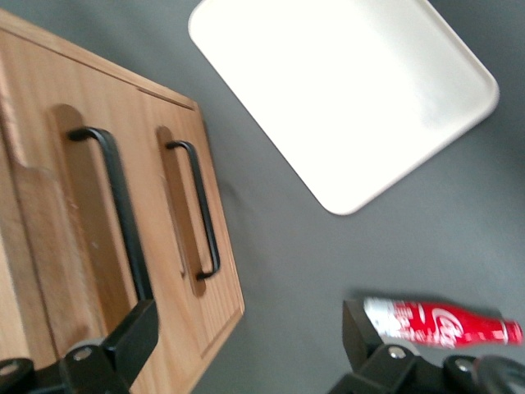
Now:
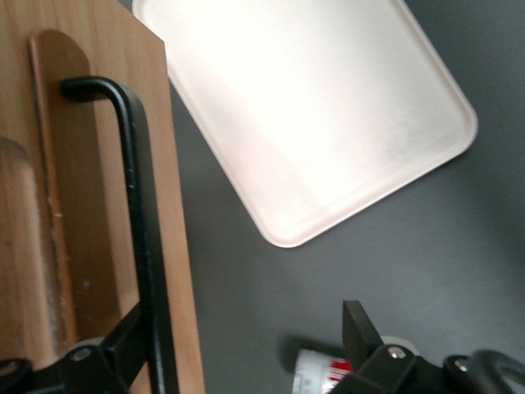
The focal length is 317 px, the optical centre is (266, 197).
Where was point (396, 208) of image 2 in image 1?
[435, 168]
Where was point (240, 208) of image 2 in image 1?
[299, 186]
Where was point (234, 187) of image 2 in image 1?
[292, 169]
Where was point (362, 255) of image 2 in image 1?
[409, 212]
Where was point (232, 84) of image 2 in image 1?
[280, 83]
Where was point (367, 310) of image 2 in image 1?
[419, 259]
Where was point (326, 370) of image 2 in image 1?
[391, 311]
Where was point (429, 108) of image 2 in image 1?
[453, 79]
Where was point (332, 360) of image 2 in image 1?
[396, 303]
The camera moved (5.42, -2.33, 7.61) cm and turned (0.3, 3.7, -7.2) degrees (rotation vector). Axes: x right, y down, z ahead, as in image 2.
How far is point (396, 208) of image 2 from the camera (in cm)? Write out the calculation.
In image 1: (435, 168)
Lens distortion: small
Corrected for the turn = (435, 168) rotated by (-0.3, -3.7, 7.2) degrees = (412, 190)
Parallax in y = 190 - 208 = -18 px
Pixels from centre = 190 - 197 = -7 px
Depth = (focal length × move down - pixels from centre × move ahead) / parallax = (317 × (-2.33) - (-7) × 7.61) / (-18) = (-738.61 - (-53.27)) / (-18) = -685.34 / (-18) = 38.1 cm
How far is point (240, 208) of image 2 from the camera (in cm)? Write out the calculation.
In image 1: (299, 186)
Lens distortion: small
Corrected for the turn = (299, 186) rotated by (-0.3, -3.7, 7.2) degrees = (279, 191)
Parallax in x = 279 - 240 = 39 px
Pixels from centre = 279 - 266 = 13 px
Depth = (focal length × move right - pixels from centre × move ahead) / parallax = (317 × 5.42 - 13 × 7.61) / 39 = (1718.14 - 98.93) / 39 = 1619.21 / 39 = 41.5 cm
